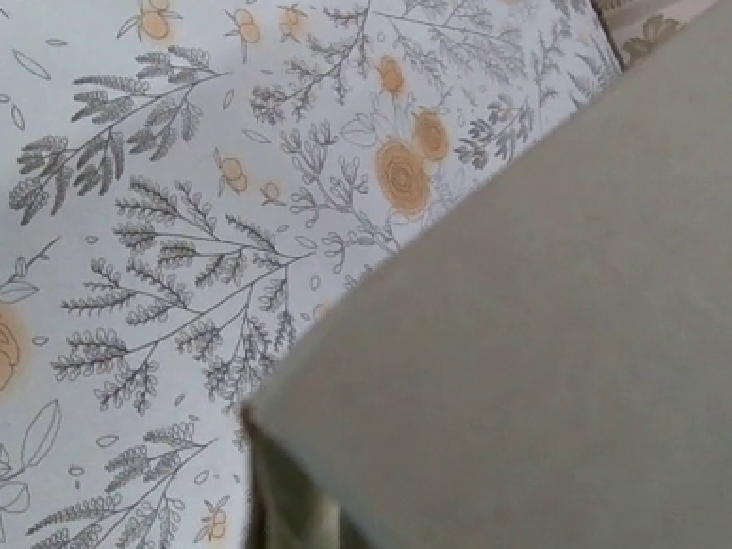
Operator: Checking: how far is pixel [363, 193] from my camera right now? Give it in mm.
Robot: 344 millimeters
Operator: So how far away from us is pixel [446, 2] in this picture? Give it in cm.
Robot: 43.8 centimeters
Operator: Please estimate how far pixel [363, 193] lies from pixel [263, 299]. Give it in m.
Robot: 0.085 meters
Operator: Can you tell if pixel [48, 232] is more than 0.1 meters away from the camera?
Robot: yes
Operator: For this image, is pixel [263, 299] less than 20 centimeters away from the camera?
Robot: no
